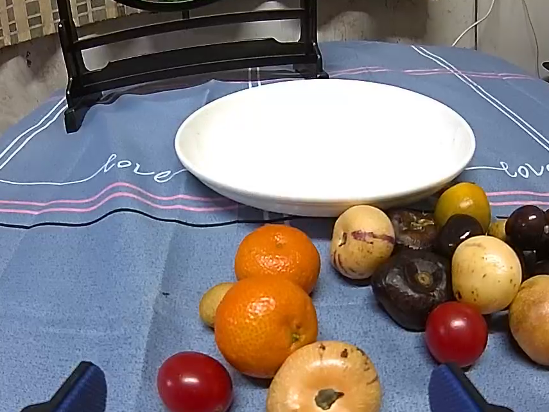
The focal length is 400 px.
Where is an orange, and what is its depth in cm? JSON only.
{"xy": [266, 326], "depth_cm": 15.5}
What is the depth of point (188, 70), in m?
0.513
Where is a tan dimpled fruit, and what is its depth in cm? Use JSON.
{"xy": [324, 398], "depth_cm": 14.0}
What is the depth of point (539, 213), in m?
0.188
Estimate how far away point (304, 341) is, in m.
0.163
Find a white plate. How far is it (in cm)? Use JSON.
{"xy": [324, 152], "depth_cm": 33.7}
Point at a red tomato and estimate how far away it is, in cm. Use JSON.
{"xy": [194, 386], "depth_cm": 14.8}
